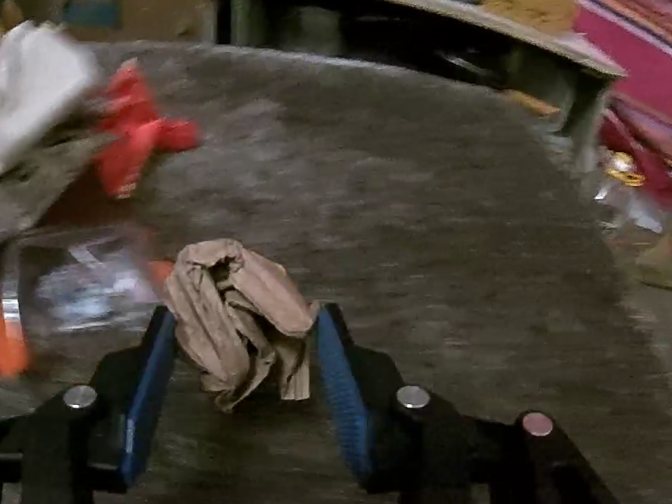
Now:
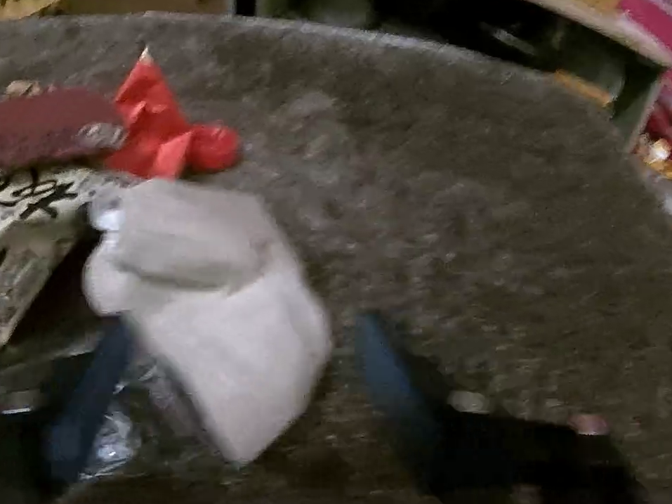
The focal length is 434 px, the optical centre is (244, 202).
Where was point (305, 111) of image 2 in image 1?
[254, 111]
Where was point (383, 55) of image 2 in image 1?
[324, 71]
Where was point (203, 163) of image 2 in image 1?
[170, 144]
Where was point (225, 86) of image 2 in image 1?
[194, 95]
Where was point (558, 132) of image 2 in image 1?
[475, 126]
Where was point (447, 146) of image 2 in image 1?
[367, 135]
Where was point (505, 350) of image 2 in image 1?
[394, 264]
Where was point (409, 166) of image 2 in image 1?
[331, 148]
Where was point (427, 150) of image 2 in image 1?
[349, 138]
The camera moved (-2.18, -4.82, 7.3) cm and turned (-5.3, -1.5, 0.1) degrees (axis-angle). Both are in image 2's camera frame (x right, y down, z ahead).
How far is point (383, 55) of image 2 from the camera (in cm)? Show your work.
In image 1: (324, 71)
Lens distortion: too large to triangulate
Estimated depth ≈ 33.4 cm
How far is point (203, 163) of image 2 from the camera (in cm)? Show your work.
In image 1: (170, 144)
Lens distortion: small
With the camera's turn undone = (170, 144) rotated by (5.3, 1.5, -0.1) degrees = (180, 103)
Disparity in y = 103 - 163 = -60 px
Pixels from centre = 103 - 202 = -99 px
Depth = (focal length · move down - pixels from centre · move ahead) / disparity = (434 · (-4.82) - (-99) · 7.3) / (-60) = (-2091.88 - (-722.7)) / (-60) = -1369.18 / (-60) = 22.8 cm
